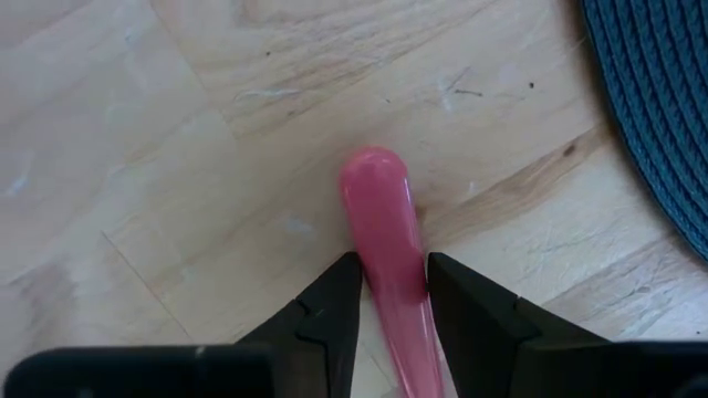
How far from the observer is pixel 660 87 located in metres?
0.096

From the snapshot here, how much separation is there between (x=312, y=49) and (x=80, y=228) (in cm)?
7.5

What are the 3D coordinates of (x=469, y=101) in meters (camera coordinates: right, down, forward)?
(0.029, -0.027, 0.093)

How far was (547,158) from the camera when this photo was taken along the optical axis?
0.100m

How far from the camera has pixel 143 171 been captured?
0.089m

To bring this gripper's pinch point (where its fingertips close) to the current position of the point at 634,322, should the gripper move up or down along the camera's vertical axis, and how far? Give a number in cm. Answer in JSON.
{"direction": "down", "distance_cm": 2.2}

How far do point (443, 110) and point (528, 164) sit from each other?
0.030 metres

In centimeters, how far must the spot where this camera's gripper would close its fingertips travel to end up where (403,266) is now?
1.2

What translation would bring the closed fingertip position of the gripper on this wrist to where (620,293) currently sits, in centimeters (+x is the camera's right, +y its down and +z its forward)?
(7.6, 1.1, 0.7)

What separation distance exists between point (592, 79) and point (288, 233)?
9.2 centimetres

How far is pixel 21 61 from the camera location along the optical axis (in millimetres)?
80

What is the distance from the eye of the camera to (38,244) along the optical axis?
3.62 inches

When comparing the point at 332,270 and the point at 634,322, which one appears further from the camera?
the point at 634,322

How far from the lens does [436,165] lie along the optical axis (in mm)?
98

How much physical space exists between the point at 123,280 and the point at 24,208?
0.029 m

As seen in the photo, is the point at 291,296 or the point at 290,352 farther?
the point at 291,296

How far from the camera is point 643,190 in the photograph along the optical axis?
0.349 ft

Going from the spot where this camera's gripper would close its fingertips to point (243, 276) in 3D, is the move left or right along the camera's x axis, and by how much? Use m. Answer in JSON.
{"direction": "left", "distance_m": 0.042}

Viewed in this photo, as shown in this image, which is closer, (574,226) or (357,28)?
(357,28)

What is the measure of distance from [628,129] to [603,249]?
1.45 inches

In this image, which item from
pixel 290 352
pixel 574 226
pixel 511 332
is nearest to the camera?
pixel 290 352

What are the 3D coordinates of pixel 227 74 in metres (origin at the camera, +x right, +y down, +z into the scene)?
(-0.031, -0.031, 0.085)

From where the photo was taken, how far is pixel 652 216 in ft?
0.359

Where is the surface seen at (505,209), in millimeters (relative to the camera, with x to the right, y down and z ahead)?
(43, 2, 104)

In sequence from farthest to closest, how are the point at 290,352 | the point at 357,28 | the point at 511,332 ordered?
the point at 357,28
the point at 511,332
the point at 290,352

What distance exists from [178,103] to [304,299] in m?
0.056

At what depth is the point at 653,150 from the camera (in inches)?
4.02
